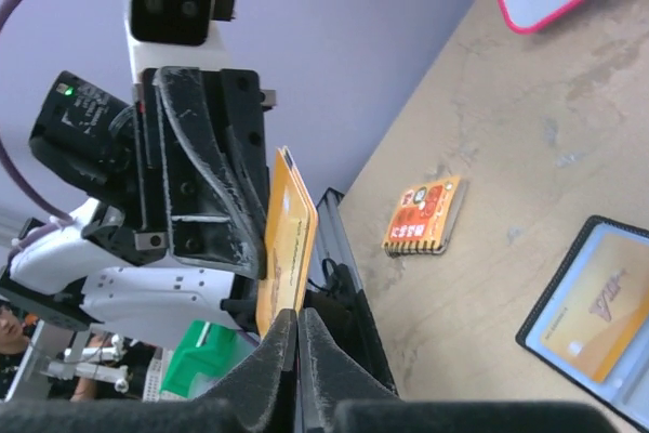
Would a gripper entering from the left border of the photo reach the orange-gold card located at (x=628, y=273) sooner than one entering from the right border?
no
Which side of the card holder located at (x=638, y=324) would you tap to send it away from the middle of the picture, left or right?
left
After mirroring the image top-to-bottom, is the orange-gold card located at (x=628, y=273) on the left or right side?
right
